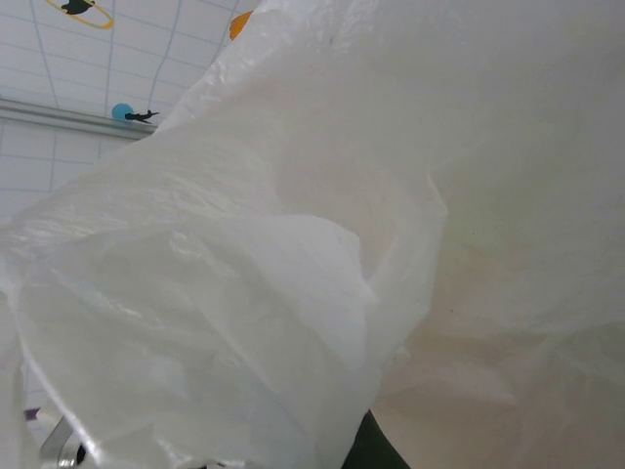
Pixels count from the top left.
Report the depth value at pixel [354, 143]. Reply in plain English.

Pixel [354, 143] lies at roughly 6 in from the camera.

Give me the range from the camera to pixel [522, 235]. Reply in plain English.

From the viewpoint of this photo, pixel [522, 235] is 6 in away.

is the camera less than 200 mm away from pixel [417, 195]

yep

